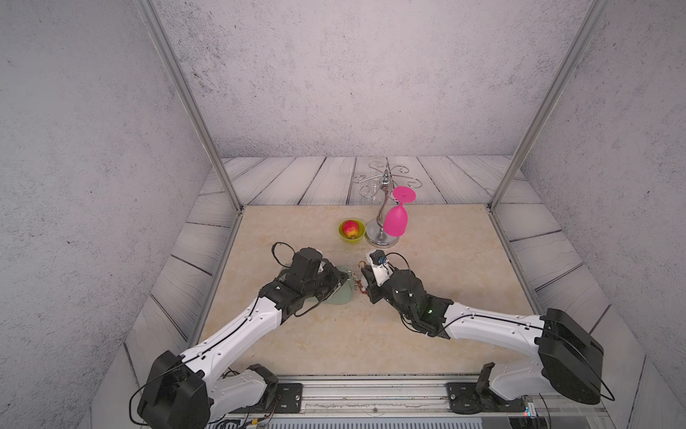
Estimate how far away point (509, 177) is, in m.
1.128
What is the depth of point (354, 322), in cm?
89.1
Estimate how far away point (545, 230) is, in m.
0.946
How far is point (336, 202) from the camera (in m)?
1.264
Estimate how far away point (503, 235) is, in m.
1.182
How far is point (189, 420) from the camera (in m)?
0.398
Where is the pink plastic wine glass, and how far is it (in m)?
(396, 218), 0.911 m
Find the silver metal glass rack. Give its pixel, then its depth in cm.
(385, 175), 90.6 cm
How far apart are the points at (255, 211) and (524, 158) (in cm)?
114.9
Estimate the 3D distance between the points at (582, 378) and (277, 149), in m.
1.054
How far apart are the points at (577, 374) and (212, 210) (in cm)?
114.5
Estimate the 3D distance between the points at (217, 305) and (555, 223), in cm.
118.4
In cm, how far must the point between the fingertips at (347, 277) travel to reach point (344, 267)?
2.9
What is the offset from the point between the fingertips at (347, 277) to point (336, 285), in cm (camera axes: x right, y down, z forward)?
-2.9, 0.1, -10.3
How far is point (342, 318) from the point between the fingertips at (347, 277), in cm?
18.2
